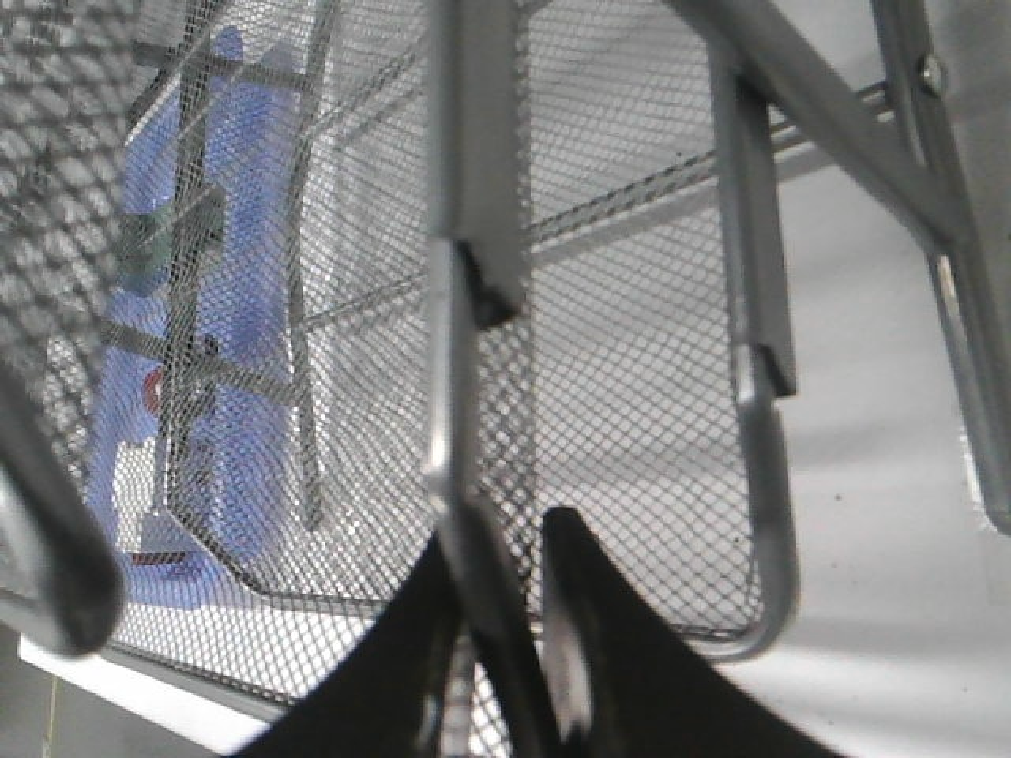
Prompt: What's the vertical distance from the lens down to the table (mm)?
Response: 187 mm.

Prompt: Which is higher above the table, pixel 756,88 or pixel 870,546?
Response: Pixel 756,88.

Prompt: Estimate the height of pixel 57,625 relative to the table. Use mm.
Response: 165 mm.

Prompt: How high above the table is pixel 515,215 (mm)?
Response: 129 mm.

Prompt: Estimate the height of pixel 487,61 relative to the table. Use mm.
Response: 133 mm.

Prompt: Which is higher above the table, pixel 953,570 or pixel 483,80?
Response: Pixel 483,80.

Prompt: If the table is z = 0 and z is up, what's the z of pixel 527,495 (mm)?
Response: 120 mm.

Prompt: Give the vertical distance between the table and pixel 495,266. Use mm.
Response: 133 mm.

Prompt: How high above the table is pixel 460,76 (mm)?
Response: 137 mm.

